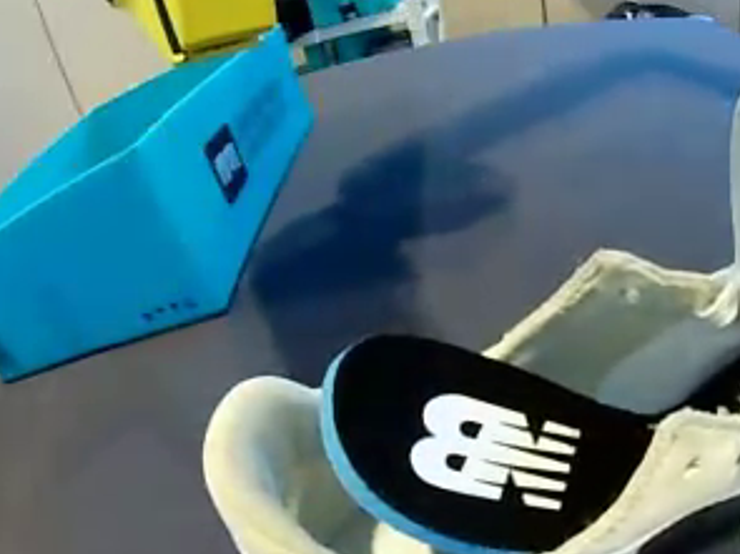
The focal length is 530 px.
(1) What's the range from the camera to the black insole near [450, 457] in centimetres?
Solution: 10.3 centimeters
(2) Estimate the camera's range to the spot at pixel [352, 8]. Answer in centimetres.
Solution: 170.9 centimeters
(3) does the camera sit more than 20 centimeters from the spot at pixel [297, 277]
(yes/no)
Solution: yes
